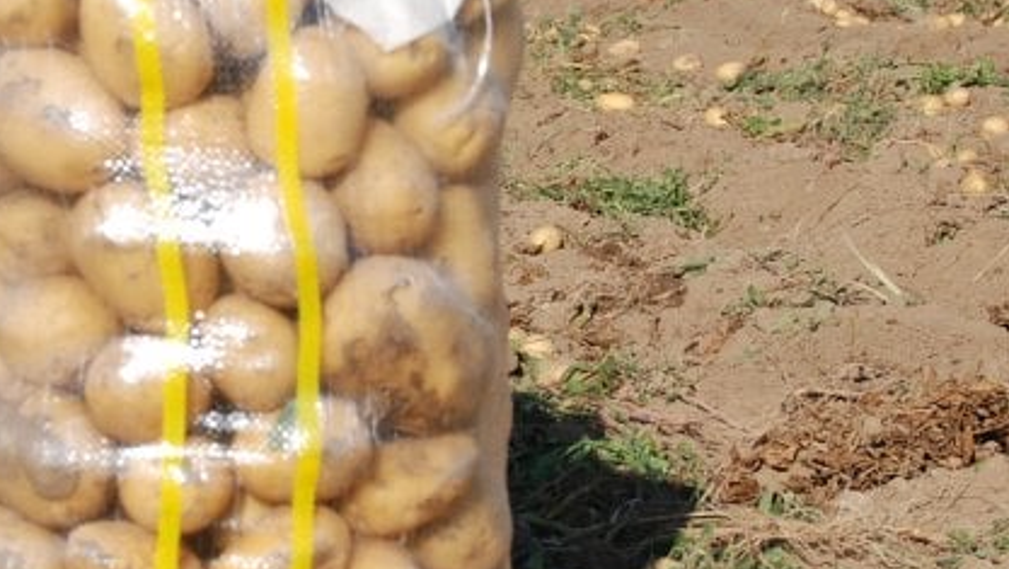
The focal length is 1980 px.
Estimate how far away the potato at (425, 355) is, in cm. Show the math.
Opposite edges: (322, 347), (504, 347)
Physical size ≈ 20.5 cm
Size in the image = 504 − 322 = 182 px
Depth = focal length × physical size / size in the image = 1980 × 20.5 / 182 = 223.0 cm
